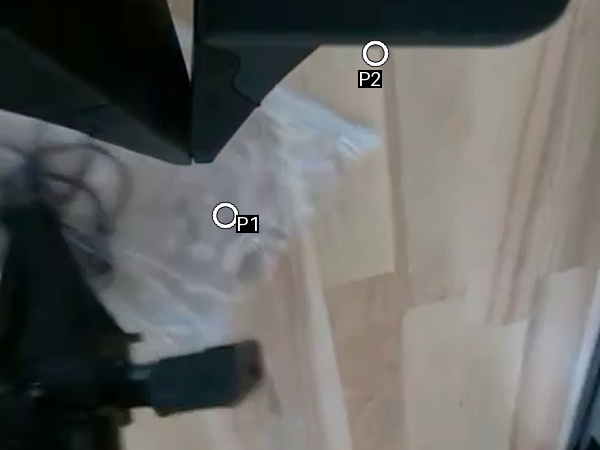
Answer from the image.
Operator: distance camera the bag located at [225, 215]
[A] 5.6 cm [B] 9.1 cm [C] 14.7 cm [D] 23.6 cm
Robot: D
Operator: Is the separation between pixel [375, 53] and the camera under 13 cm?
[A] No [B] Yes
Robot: A
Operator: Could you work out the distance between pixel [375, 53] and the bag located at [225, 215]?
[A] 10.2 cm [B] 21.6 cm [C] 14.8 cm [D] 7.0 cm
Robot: A
